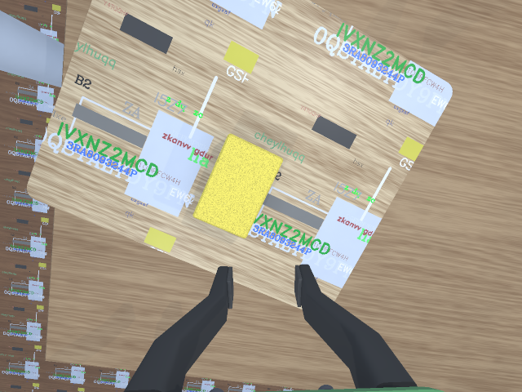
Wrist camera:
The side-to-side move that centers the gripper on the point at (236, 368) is 1.4 inches left.
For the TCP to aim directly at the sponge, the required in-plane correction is 1.0 inches left and 0.2 inches up.
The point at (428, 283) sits 13.6 inches from the gripper's fingertips.
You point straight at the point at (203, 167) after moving 2.7 inches left and 0.8 inches up.
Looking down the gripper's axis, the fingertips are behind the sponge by 6.5 inches.
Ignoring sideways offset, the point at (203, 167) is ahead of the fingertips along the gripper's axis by 8.0 inches.
